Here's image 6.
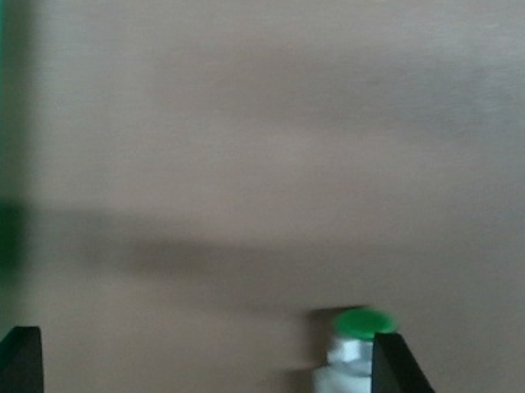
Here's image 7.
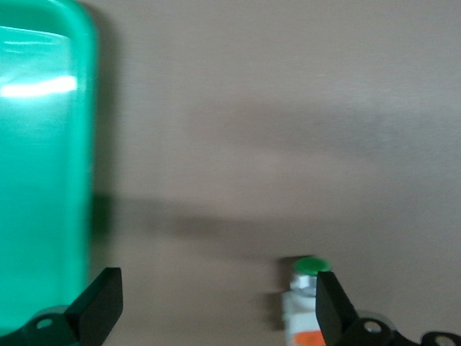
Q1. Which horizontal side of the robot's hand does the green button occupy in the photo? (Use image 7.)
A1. Right.

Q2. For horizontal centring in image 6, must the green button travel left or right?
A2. Left.

